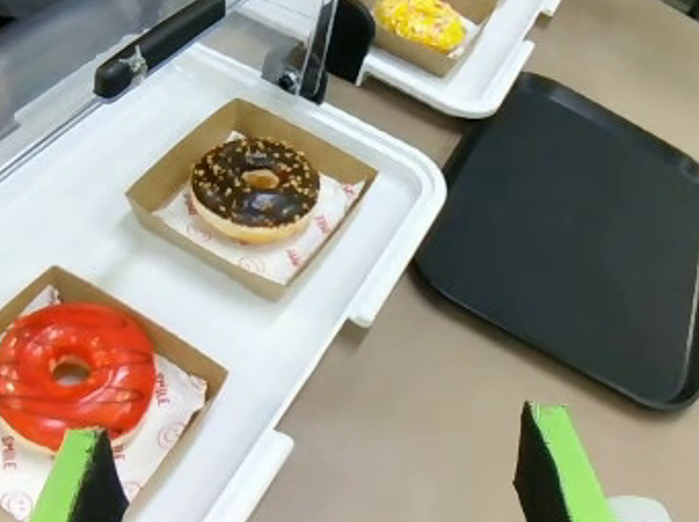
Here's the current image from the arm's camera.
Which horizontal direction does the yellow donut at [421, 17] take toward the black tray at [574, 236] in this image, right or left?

right

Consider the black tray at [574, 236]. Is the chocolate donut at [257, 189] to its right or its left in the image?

left

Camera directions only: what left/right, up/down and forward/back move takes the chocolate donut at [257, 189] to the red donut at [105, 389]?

left by 7.6 cm / down by 11.7 cm / back by 13.9 cm

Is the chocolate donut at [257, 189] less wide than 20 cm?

yes

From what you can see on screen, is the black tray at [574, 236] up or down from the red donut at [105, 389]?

up

